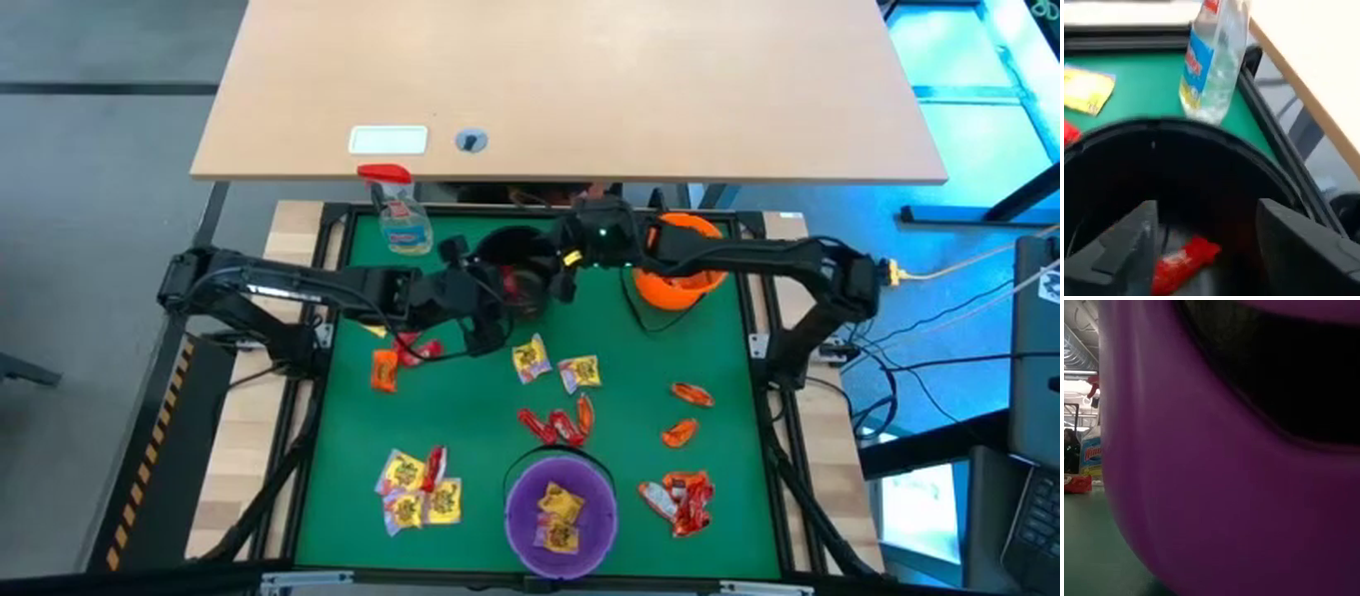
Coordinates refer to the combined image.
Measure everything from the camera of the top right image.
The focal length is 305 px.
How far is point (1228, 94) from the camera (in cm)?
37.1
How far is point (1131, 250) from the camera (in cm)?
7.1
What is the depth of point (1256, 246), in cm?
24.3
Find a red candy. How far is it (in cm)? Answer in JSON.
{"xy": [1185, 263], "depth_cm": 28.4}
